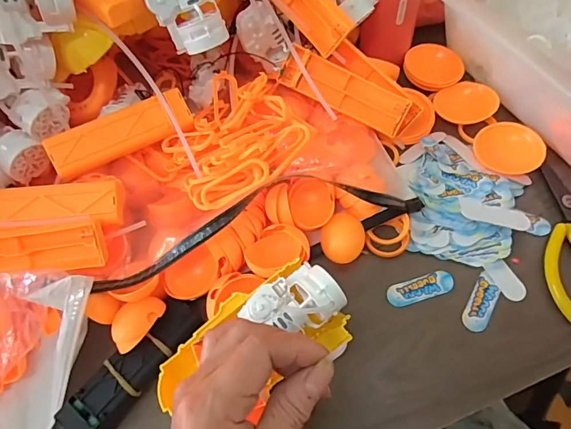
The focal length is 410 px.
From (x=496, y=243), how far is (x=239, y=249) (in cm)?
20.2

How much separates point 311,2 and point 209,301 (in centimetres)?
24.5

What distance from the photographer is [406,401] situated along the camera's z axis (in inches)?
11.16

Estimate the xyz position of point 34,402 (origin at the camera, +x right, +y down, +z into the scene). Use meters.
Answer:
(-0.182, 0.136, 0.300)

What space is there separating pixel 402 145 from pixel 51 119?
0.959 feet

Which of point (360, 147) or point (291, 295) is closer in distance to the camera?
point (291, 295)

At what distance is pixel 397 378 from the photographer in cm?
29.1

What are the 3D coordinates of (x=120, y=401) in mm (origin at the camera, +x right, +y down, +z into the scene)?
(-111, 126, 279)

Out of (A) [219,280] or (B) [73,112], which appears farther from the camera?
(B) [73,112]

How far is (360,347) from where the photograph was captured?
11.92 inches

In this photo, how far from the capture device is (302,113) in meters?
0.368

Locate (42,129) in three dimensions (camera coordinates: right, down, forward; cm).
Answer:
(-18.8, -6.6, 32.0)

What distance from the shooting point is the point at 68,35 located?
0.992 feet

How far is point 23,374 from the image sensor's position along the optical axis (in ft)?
1.006

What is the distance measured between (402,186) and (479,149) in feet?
0.269

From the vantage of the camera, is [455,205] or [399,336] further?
[455,205]

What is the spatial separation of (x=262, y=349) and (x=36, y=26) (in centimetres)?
26.2

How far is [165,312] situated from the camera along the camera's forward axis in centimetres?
30.7

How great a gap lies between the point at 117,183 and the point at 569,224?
35.0 centimetres

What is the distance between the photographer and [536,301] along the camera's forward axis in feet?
1.012

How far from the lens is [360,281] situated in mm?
327
